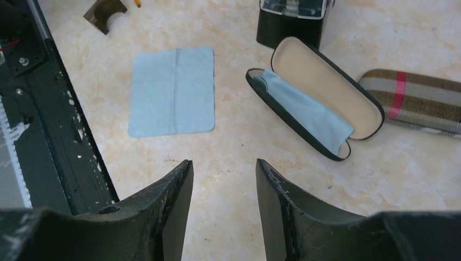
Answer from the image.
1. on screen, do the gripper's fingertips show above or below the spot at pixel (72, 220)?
above
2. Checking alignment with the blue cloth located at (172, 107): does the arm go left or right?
left
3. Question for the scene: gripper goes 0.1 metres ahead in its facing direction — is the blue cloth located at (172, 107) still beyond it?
yes
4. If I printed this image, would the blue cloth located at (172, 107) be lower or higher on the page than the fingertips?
higher
